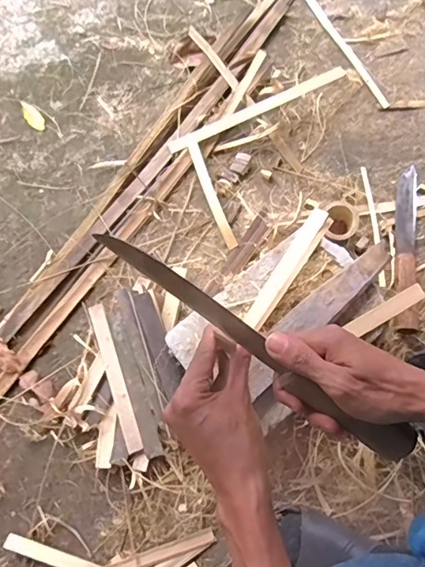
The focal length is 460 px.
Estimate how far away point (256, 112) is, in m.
0.841
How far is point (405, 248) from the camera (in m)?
0.759
